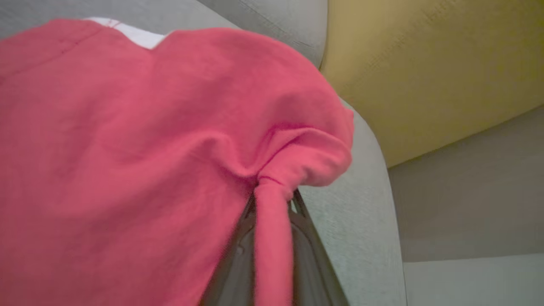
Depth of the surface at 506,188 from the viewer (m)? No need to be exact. 0.35 metres
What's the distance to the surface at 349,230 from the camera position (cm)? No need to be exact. 20 centimetres
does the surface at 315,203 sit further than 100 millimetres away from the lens yes
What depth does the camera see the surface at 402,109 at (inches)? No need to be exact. 15 inches
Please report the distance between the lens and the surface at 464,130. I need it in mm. 401 millimetres
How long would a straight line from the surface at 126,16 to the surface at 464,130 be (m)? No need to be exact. 0.55 metres
